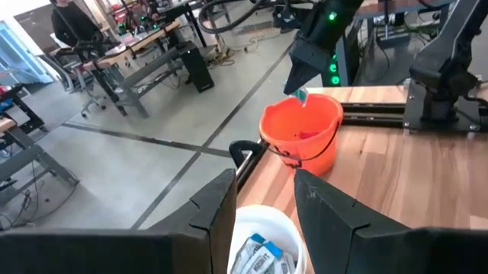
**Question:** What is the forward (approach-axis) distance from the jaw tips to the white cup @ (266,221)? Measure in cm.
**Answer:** 22.8

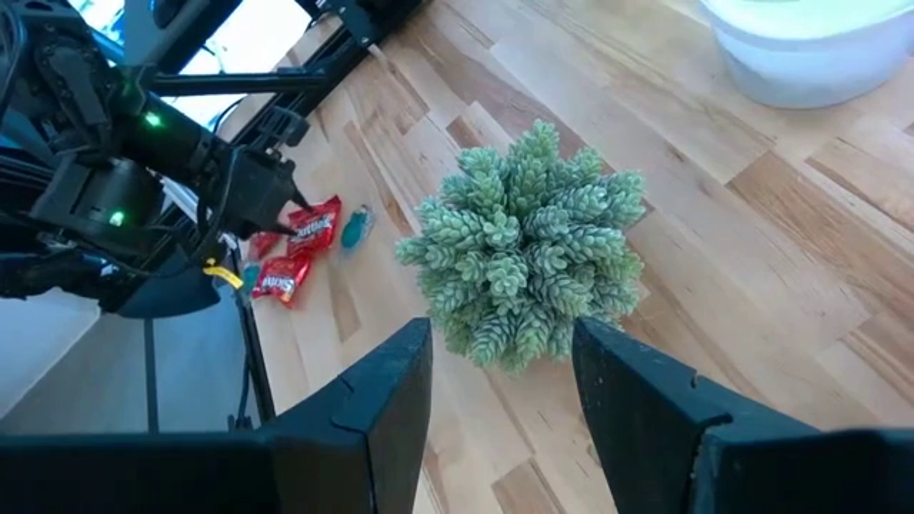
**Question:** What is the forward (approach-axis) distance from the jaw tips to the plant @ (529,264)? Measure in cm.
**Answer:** 13.8

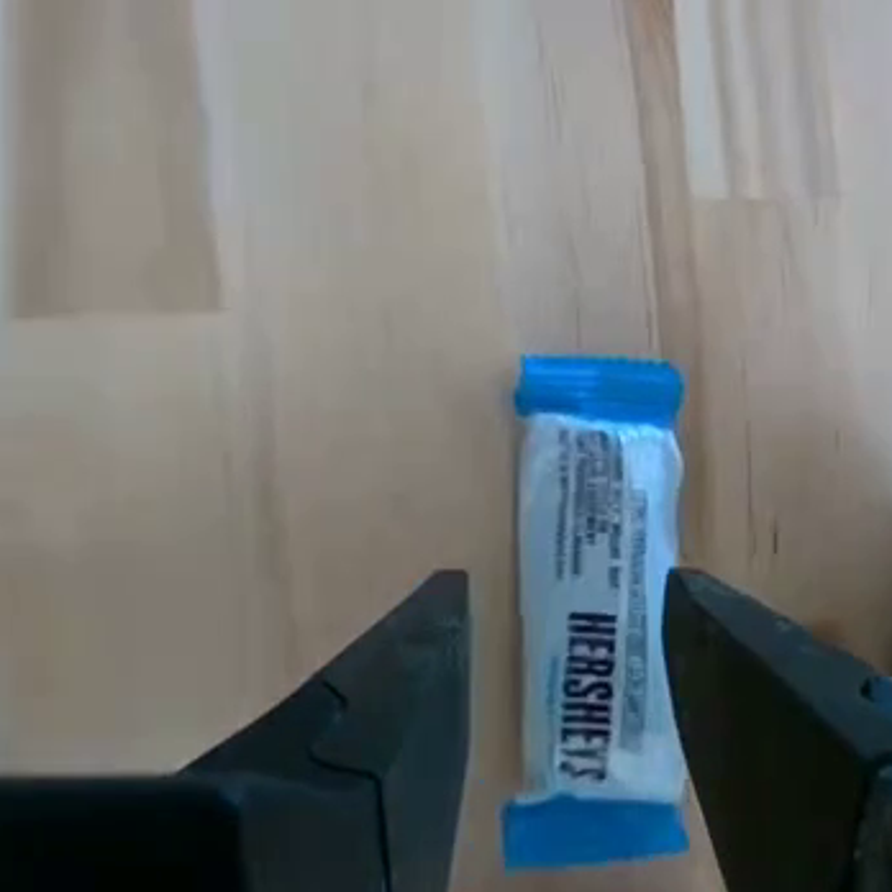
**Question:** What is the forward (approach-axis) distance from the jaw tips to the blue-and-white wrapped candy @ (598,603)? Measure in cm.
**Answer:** 3.2

